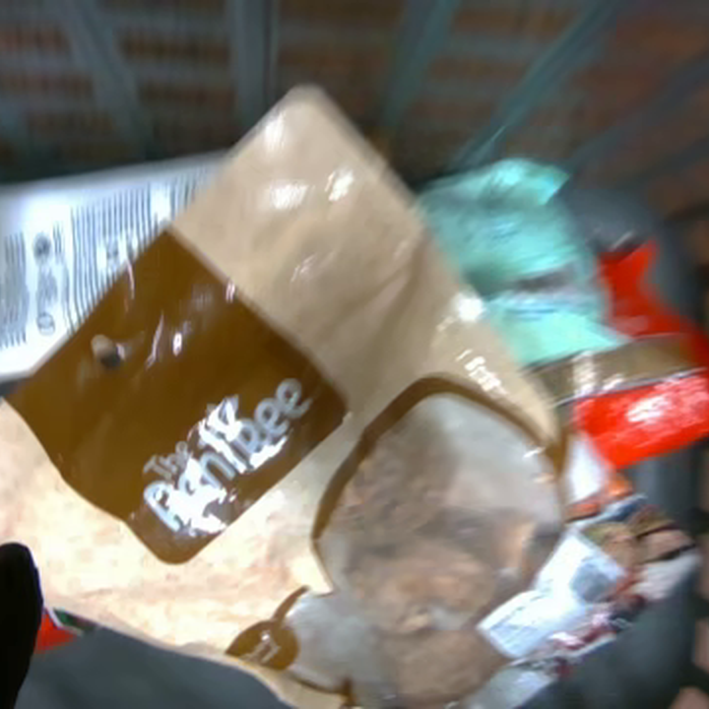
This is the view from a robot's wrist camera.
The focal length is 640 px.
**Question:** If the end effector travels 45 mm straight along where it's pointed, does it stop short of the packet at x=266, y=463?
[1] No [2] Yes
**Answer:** 2

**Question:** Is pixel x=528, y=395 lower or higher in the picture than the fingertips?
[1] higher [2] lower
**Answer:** 1

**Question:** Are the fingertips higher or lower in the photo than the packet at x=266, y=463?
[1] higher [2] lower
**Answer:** 2

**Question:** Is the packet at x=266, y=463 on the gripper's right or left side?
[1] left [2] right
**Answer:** 1

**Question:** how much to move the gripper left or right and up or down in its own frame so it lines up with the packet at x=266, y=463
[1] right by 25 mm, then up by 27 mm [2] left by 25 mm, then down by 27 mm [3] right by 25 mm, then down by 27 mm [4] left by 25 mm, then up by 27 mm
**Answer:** 2

